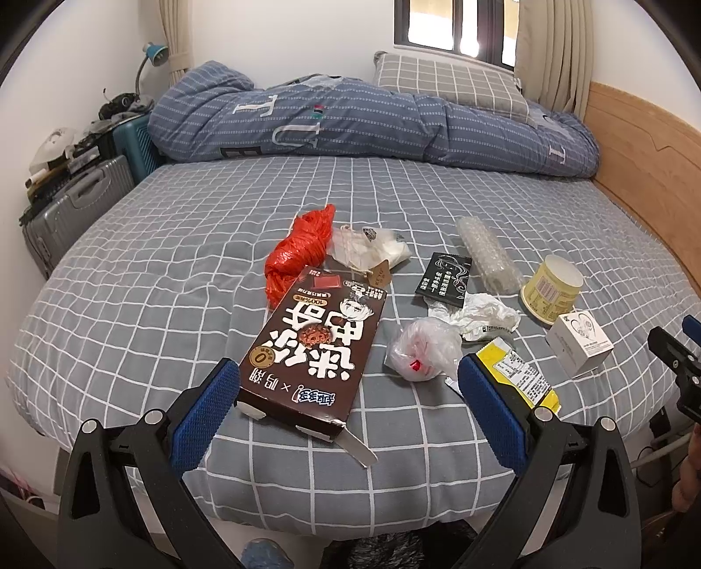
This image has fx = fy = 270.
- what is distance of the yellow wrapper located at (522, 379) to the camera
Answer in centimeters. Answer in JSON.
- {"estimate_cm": 21.1}
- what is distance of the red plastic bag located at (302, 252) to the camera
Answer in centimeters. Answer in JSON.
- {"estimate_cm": 30.4}
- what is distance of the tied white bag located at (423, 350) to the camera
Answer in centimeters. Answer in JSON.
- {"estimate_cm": 21.2}
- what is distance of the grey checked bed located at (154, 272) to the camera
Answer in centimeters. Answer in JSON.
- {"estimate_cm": 34.4}
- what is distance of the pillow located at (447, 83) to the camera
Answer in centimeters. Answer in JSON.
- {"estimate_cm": 75.2}
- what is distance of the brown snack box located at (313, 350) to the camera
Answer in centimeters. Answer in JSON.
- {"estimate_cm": 20.8}
